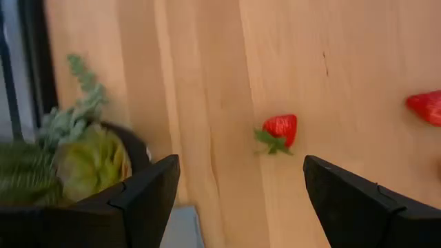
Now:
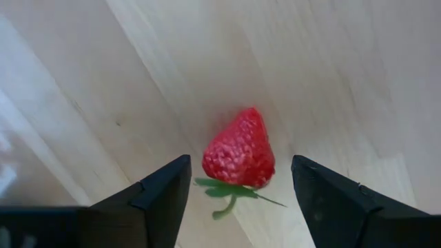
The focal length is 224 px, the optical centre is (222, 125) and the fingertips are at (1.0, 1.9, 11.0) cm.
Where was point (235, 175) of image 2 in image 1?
[281, 132]
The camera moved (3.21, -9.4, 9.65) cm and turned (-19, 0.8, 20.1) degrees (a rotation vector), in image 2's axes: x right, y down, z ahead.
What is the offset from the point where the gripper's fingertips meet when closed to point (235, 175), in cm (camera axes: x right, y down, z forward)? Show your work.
Same point in image 1: (281, 132)
Lens distortion: small
Without the rotation = (281, 132) rotated by (19, -0.8, -20.1) degrees = (266, 35)
Disparity in y = 35 - 175 = -140 px
Pixels from centre = 35 - 125 = -90 px
Depth = (focal length * move down - pixels from centre * move ahead) / disparity = (224 * (-9.4) - (-90) * 9.65) / (-140) = (-2105.6 - (-868.5)) / (-140) = -1237.1 / (-140) = 8.8 cm
Right of the camera = (x - centre x) * depth / focal length = (235 - 222) * 8.8 / 224 = 0.5 cm
Down from the camera = (y - centre y) * depth / focal length = (175 - 125) * 8.8 / 224 = 2.0 cm
Offset = (right, down, depth) - fingertips = (0.5, 2.0, 8.8) - (1.0, 1.9, 11.0) = (-0.5, 0.1, -2.2) cm
If I closed now, would that point be between the fingertips? yes
